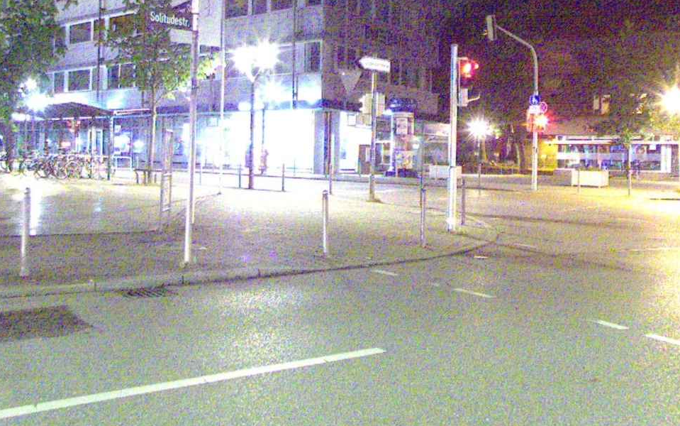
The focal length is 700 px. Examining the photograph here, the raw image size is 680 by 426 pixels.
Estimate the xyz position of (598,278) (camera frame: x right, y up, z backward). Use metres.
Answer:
(2.95, -0.70, -8.64)

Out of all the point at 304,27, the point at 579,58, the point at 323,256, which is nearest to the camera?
the point at 323,256

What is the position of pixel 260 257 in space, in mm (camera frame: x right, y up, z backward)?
(-1033, -544, -8954)

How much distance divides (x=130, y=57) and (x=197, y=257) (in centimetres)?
1650

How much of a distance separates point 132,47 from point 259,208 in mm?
9461

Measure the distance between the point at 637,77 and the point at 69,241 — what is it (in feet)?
168

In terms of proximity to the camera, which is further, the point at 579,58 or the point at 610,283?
the point at 579,58

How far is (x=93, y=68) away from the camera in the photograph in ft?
165

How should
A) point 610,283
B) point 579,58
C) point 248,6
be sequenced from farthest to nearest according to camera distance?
point 579,58
point 248,6
point 610,283

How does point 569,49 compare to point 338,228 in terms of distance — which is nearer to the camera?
point 338,228

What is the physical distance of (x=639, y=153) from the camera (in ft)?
178

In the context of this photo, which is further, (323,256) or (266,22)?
(266,22)

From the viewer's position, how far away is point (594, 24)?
5744 cm

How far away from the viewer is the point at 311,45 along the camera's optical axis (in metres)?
43.4

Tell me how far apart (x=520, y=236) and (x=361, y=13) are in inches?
1190

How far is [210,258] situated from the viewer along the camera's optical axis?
8618mm

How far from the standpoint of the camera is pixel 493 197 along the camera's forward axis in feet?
73.1

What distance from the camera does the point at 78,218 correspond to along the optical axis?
38.6 ft

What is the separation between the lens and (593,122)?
46.0 meters

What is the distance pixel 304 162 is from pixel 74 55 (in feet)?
74.1

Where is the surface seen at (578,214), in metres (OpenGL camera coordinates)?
(5.61, 0.01, -17.56)

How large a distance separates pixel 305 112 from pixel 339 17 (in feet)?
24.9

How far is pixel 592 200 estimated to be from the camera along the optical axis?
72.5 feet
